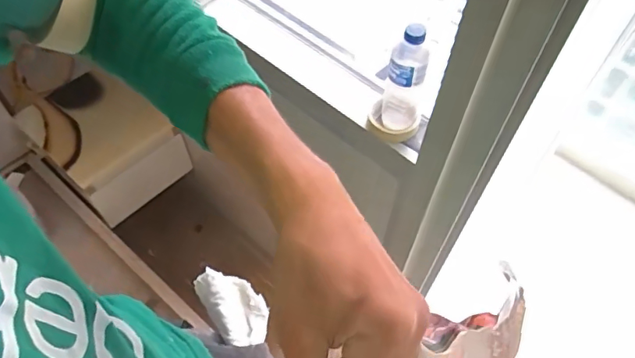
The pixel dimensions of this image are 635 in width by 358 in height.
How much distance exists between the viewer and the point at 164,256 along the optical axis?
6.381ft

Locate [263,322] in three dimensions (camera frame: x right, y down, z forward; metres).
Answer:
(-0.071, 0.189, 0.631)

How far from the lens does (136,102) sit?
168.9 centimetres

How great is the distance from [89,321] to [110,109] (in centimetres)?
152.1

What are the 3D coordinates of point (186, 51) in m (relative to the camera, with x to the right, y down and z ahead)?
(-0.079, -0.076, 0.302)

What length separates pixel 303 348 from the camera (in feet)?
0.762

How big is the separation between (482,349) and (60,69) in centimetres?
168.3

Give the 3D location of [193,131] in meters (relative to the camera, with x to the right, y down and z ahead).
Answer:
(-0.082, -0.030, 0.329)

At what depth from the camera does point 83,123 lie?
1672 mm

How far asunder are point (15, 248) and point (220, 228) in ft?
5.490

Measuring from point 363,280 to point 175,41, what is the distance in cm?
18.9

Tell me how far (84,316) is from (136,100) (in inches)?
59.31

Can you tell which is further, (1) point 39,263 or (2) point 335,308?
(1) point 39,263

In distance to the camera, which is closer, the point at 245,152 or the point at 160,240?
the point at 245,152

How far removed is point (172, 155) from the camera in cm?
178.7

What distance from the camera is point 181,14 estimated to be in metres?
0.313

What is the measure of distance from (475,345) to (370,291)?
17.0 centimetres

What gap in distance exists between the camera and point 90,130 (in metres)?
1.676

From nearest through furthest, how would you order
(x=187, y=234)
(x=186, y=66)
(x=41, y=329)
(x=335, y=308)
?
(x=335, y=308) → (x=41, y=329) → (x=186, y=66) → (x=187, y=234)

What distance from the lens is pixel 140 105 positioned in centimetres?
167.8

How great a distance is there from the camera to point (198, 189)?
1.861 m

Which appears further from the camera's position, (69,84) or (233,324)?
(69,84)

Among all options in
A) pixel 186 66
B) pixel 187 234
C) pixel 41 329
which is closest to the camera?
pixel 41 329
